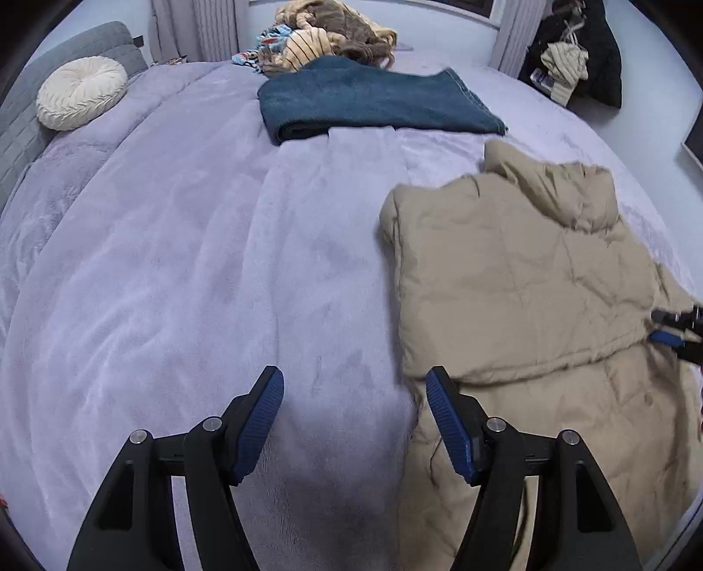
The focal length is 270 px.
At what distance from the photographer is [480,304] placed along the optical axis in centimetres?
18.1

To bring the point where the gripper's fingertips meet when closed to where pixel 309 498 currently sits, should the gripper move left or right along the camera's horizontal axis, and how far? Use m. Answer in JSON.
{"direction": "left", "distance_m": 0.026}

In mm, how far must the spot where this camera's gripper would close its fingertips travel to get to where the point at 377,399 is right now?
46

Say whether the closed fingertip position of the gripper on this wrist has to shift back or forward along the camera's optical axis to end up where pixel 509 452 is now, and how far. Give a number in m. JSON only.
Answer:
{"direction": "back", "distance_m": 0.072}

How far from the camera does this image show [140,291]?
180 millimetres

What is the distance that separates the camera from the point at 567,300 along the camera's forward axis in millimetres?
189

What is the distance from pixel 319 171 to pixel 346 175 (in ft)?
0.096

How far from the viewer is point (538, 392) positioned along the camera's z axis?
0.499 feet

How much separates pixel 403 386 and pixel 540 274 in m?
0.156

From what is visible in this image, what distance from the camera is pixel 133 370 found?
14.5cm

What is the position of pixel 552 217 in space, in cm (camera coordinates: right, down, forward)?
(23.7, -10.0, 25.3)

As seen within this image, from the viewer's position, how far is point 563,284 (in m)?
0.195

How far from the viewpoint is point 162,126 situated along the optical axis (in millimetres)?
306

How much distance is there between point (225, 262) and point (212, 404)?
111 millimetres

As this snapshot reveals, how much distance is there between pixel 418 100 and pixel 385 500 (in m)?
0.540

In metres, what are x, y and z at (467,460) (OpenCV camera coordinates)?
(0.032, 0.046, 0.063)

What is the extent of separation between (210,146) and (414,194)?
27.4 cm

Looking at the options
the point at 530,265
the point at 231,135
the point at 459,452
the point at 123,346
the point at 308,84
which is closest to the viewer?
the point at 459,452

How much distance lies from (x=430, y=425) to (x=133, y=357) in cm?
21.3

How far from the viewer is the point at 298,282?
0.197 m

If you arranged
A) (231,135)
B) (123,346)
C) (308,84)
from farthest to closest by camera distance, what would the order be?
(308,84)
(231,135)
(123,346)

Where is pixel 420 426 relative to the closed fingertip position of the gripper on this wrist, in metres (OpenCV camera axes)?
(0.040, 0.040, 0.018)

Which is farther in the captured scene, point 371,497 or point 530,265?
point 530,265

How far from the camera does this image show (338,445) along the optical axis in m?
0.148

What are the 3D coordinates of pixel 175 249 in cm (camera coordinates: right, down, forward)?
(-16.1, -4.6, 20.4)

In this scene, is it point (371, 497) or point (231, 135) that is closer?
point (371, 497)

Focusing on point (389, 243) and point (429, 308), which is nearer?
point (429, 308)
